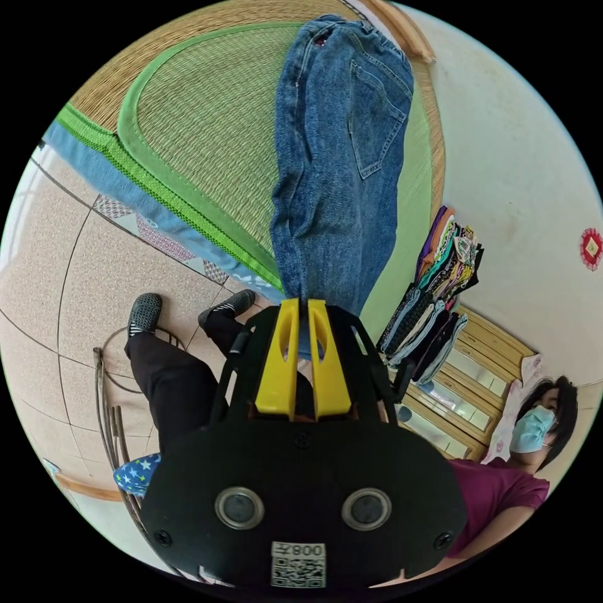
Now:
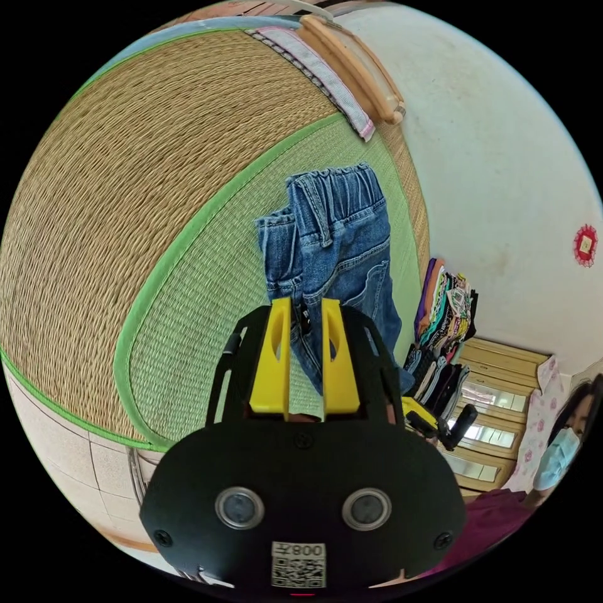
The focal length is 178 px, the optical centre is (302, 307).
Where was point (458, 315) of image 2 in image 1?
[462, 260]
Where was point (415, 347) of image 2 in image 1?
[414, 286]
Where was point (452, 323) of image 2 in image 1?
[456, 267]
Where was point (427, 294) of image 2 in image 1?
[434, 235]
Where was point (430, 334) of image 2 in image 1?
[432, 275]
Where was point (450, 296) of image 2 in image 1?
[456, 242]
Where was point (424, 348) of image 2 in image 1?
[424, 291]
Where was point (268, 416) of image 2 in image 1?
on the gripper
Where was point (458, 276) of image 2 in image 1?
[466, 228]
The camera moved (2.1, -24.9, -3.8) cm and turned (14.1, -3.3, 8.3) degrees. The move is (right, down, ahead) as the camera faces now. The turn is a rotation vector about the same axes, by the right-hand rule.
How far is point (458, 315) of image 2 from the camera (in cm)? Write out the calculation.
In image 1: (462, 260)
Lens distortion: too large to triangulate
Depth by eye ≈ 75.5 cm
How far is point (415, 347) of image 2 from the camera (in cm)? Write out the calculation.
In image 1: (414, 286)
Lens distortion: too large to triangulate
Depth by eye ≈ 97.1 cm
